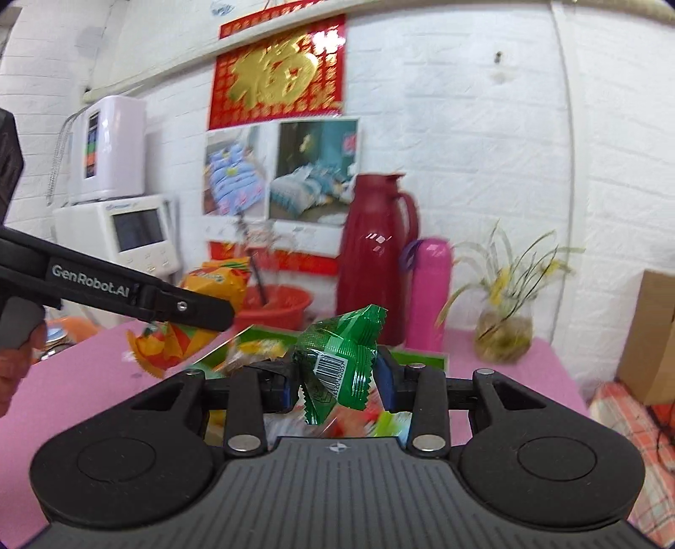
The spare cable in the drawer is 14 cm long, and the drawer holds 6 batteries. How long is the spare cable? 14 cm
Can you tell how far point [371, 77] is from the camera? 54.3 cm.
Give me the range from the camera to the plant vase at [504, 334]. 45.6 cm.
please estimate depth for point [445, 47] 47.9 cm.
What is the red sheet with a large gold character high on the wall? It is a red and gold wall decoration with a Chinese character on it.
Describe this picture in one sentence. A black gripper holds a shiny green packet in front of a pink table with a box of packets, a dark red jug, a pink bottle and a plant in a glass vase, against a white brick wall.
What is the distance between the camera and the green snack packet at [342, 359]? 11.5 cm.
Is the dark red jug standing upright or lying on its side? The dark red jug is standing upright.
